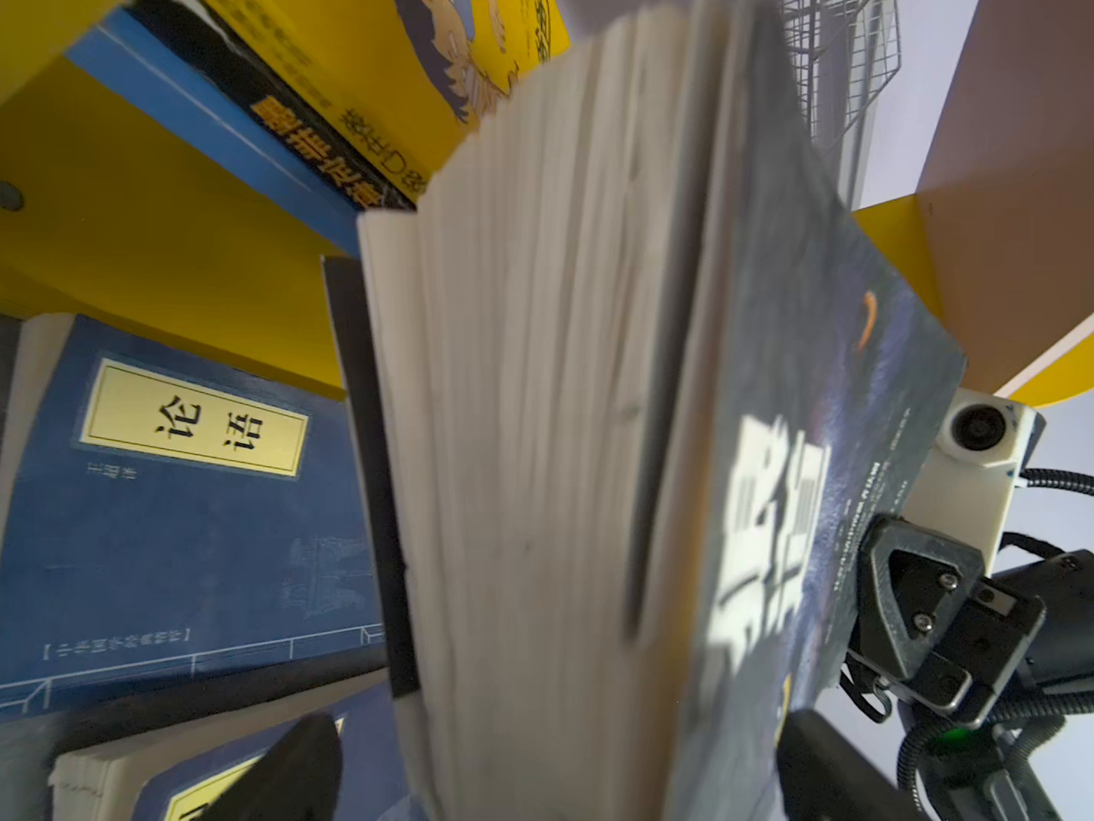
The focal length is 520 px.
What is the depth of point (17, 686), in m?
0.17
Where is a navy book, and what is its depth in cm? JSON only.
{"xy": [179, 550], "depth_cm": 21.8}
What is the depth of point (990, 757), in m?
0.27
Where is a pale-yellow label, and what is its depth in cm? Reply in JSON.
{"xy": [149, 413], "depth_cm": 20.8}
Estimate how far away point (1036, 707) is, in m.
0.27
